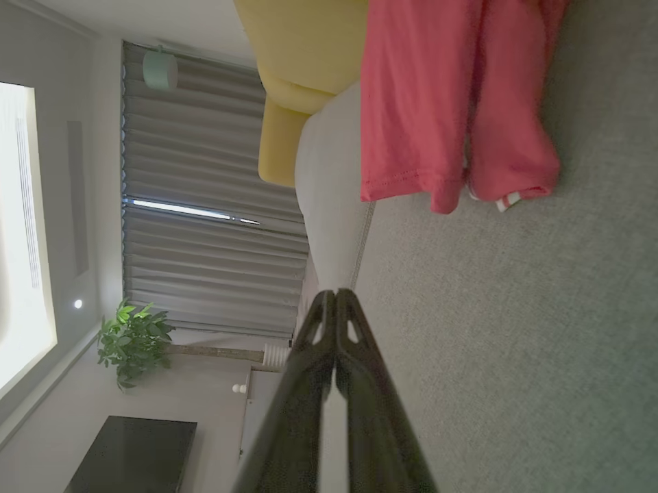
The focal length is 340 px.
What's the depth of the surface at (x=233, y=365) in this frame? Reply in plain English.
From the viewpoint of this photo, the surface at (x=233, y=365) is 3565 millimetres away.
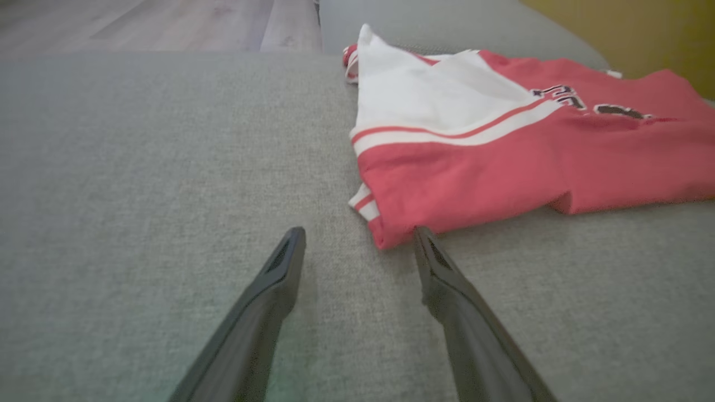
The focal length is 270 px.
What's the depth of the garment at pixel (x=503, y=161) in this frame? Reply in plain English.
From the viewpoint of this photo, the garment at pixel (x=503, y=161) is 130 millimetres away.
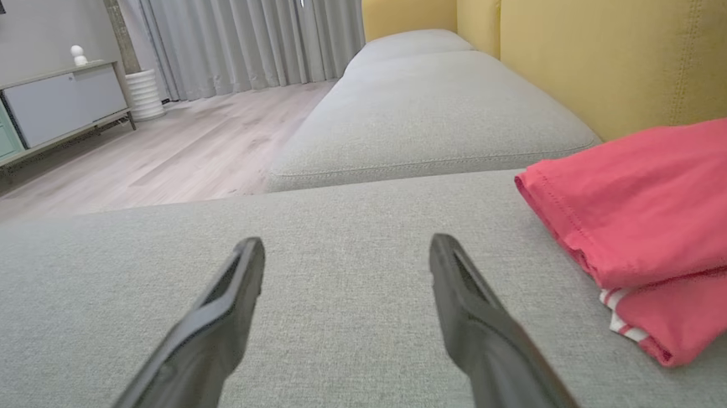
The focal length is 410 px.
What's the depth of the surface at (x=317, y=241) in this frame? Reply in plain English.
From the viewpoint of this photo, the surface at (x=317, y=241) is 344 millimetres away.
